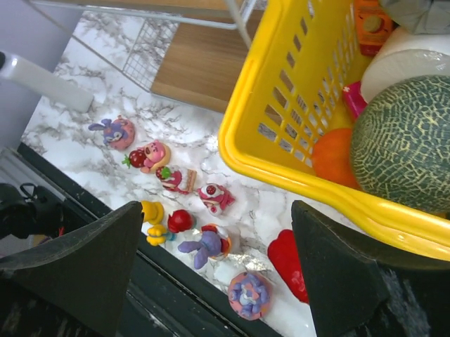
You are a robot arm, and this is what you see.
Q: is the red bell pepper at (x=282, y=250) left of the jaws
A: No
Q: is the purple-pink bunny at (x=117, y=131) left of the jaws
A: Yes
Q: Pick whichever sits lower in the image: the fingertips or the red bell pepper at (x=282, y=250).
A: The red bell pepper at (x=282, y=250)
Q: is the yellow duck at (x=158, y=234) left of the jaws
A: Yes
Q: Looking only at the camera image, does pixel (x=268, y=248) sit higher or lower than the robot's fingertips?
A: Lower
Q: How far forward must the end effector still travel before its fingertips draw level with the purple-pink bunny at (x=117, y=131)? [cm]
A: Around 30.2 centimetres
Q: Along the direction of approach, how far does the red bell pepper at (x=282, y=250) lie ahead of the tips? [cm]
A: Around 6.1 centimetres
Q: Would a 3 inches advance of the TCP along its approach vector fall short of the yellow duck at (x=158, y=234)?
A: Yes
